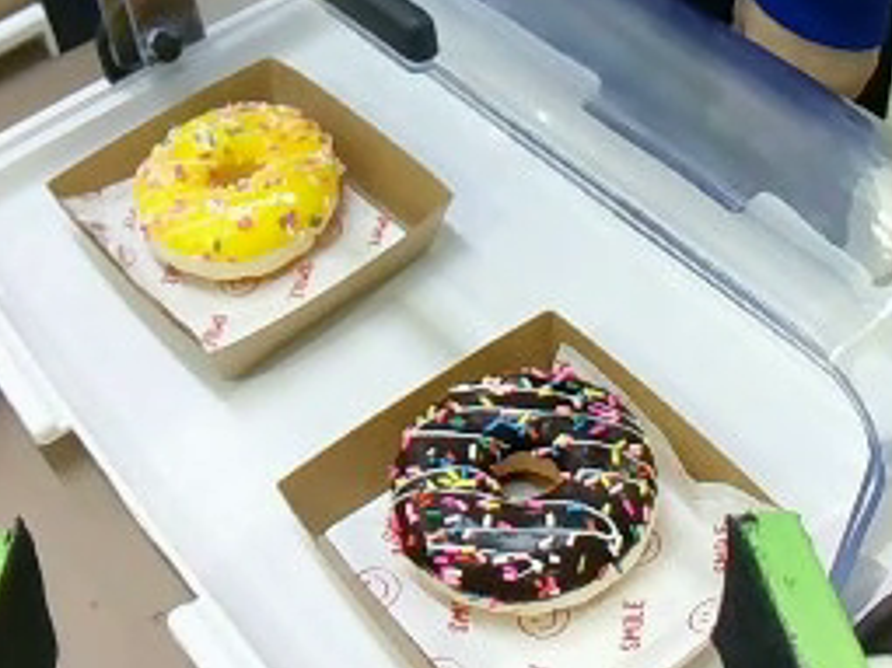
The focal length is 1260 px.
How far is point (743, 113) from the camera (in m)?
0.36
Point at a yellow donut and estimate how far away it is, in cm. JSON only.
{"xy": [239, 190], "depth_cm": 54.9}
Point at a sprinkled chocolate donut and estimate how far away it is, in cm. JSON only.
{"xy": [487, 543], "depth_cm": 41.2}
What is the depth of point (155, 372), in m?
0.52
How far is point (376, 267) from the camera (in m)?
0.53
